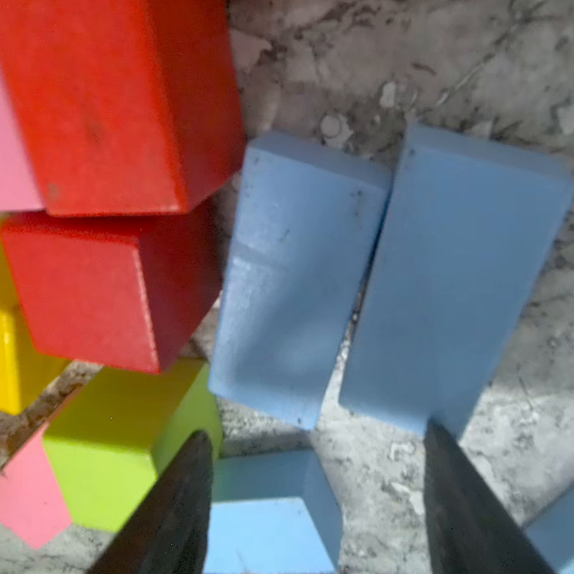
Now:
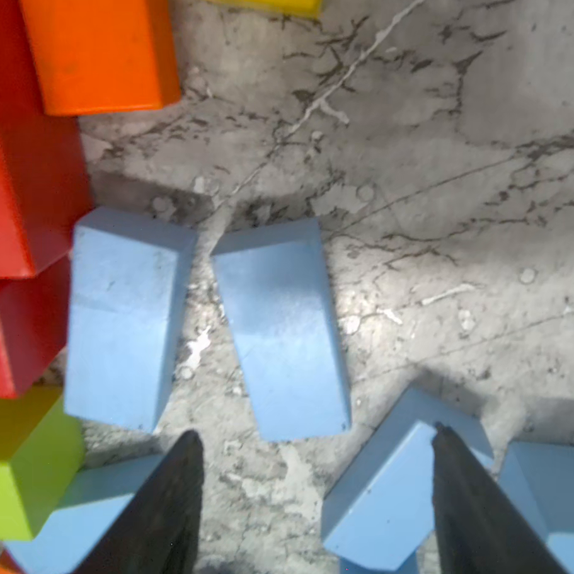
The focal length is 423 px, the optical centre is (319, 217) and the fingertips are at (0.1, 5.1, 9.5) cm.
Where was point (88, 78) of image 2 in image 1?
out of view
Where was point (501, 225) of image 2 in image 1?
out of view
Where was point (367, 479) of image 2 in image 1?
out of view
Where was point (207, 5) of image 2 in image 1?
out of view
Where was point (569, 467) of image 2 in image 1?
out of view
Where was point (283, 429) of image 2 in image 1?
[472, 435]
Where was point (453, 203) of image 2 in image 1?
out of view
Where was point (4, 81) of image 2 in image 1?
out of view
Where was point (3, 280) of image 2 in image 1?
[148, 216]
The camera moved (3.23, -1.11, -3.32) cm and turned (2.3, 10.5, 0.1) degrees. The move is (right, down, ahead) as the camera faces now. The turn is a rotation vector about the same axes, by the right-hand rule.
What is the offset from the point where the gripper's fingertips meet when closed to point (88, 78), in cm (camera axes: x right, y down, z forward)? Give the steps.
In image 1: out of view, so can't triangulate
Depth by eye ≈ 9.7 cm
Right of the camera ≈ -5.3 cm
Down from the camera ≈ -3.0 cm
From the fingertips = (right, down, depth) - fingertips = (-5.3, -3.0, 9.7) - (0.1, 5.1, 9.5) = (-5.4, -8.1, 0.2) cm
Between the fingers? no
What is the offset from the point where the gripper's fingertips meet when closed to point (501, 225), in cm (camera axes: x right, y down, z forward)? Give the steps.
In image 1: out of view, so can't triangulate
Depth by eye ≈ 12.1 cm
Right of the camera = (x - centre x) * depth / focal length = (501 - 319) * 12.1 / 423 = 5.2 cm
Down from the camera = (y - centre y) * depth / focal length = (225 - 217) * 12.1 / 423 = 0.2 cm
From the fingertips = (right, down, depth) - fingertips = (5.2, 0.2, 12.1) - (0.1, 5.1, 9.5) = (5.1, -4.9, 2.6) cm
Between the fingers? no
